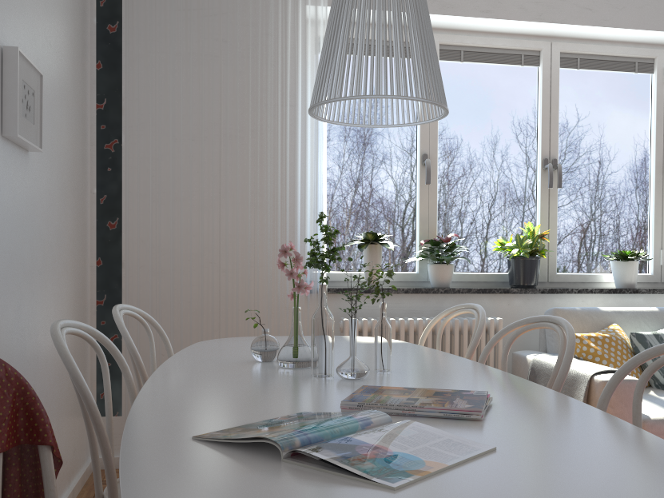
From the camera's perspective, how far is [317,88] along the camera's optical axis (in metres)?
1.44

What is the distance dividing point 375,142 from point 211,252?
1.18 meters

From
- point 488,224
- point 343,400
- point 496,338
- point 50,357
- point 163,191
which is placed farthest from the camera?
point 488,224

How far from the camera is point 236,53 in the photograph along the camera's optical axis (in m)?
3.73

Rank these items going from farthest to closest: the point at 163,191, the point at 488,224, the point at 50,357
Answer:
1. the point at 488,224
2. the point at 163,191
3. the point at 50,357

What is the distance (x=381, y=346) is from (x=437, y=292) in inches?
82.3

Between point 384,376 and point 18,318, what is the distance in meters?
1.31

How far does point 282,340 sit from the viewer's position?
8.73 ft

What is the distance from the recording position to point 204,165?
144 inches

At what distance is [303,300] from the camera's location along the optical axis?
3735 millimetres

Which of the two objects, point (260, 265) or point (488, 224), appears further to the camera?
point (488, 224)

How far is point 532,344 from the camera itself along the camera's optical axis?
4.01m

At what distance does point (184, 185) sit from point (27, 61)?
1369 millimetres

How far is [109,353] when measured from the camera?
12.0ft

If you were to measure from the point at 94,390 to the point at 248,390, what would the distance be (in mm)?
2339

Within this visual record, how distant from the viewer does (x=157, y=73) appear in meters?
3.67

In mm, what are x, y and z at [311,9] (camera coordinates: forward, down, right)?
(3765, -1244, -107)

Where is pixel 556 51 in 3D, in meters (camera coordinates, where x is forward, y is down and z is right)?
(4.30, -1.19, 1.36)

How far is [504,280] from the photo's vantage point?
13.9ft

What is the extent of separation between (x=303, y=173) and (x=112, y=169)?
979mm

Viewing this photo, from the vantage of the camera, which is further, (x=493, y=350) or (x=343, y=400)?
(x=493, y=350)

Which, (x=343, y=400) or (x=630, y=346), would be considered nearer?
(x=343, y=400)

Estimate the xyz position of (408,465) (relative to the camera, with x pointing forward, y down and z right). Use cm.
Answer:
(96, 30, 11)
